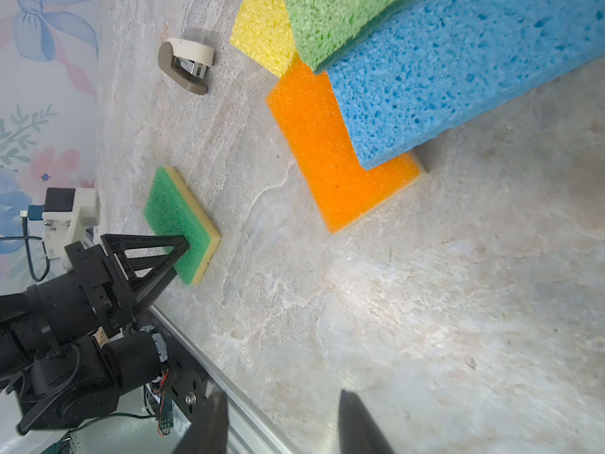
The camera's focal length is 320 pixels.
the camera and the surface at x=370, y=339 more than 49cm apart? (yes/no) no
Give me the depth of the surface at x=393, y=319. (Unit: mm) 225
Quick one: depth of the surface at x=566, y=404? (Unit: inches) 6.8
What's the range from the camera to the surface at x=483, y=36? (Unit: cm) 16.0
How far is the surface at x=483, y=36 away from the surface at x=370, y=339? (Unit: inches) 7.3
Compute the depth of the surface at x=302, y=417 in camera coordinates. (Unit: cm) 28.2
